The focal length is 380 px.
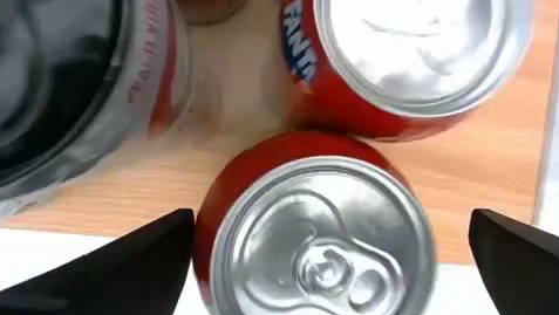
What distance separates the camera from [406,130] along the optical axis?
9.9cm

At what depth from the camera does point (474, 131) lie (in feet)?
0.692

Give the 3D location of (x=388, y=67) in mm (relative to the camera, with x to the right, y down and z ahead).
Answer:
(26, -22, 89)

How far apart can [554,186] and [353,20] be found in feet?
0.871

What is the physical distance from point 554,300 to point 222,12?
173 mm

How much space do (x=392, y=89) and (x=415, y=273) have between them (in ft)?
0.148

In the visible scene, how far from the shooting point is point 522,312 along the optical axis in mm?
82

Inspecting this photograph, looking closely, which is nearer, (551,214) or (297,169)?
(297,169)

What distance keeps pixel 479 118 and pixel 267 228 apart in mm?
173

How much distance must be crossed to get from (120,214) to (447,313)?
0.230 meters

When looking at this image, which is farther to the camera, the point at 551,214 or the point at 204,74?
the point at 551,214

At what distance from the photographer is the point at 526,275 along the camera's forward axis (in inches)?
3.16

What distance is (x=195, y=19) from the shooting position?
187 millimetres

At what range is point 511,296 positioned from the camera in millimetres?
85

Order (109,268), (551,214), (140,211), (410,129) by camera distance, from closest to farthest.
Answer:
(109,268), (410,129), (140,211), (551,214)

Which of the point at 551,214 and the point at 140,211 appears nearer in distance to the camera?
the point at 140,211

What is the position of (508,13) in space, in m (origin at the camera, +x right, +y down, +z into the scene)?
(0.057, -0.036, 0.091)

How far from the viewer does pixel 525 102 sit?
21.4cm

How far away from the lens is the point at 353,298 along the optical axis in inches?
3.56

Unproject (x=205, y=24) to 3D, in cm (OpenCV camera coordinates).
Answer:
(-3.8, -6.8, 19.5)

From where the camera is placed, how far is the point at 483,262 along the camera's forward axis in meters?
0.097

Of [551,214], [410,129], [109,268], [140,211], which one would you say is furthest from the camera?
[551,214]

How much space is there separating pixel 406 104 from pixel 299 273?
4.8 centimetres
